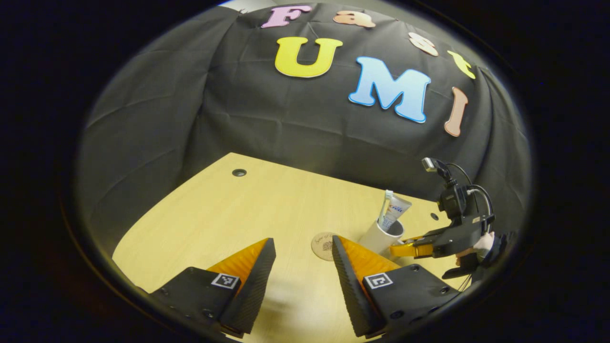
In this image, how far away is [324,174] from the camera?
3.091 feet

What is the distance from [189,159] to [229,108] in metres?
0.632

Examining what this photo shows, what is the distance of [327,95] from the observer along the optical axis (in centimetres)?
76.0

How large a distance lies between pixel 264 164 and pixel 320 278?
663mm

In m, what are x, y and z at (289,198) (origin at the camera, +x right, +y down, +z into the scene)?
(-0.058, 0.111, 0.559)

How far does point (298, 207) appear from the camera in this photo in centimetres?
52.2

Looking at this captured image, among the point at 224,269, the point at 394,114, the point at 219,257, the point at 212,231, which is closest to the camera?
the point at 224,269

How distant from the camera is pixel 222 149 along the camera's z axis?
40.29 inches

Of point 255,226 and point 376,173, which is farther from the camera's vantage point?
point 376,173

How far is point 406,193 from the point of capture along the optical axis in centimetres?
87.5

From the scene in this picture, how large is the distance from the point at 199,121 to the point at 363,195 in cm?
134.4

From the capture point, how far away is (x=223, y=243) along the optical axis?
0.316 m

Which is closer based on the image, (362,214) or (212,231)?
(212,231)

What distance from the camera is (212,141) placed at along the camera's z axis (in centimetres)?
101.1

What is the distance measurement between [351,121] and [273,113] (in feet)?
1.558

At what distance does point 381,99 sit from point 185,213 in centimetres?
109.7

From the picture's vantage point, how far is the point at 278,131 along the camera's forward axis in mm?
895

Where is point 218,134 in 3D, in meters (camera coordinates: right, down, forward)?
(-0.663, -0.336, 0.979)

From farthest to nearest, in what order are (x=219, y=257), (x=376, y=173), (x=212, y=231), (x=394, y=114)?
(x=376, y=173) > (x=394, y=114) > (x=212, y=231) > (x=219, y=257)

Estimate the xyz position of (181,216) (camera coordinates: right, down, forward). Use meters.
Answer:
(-0.390, 0.158, 0.336)

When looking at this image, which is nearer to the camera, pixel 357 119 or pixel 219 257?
pixel 219 257

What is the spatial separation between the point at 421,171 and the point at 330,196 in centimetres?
70.0

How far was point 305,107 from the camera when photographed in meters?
0.811
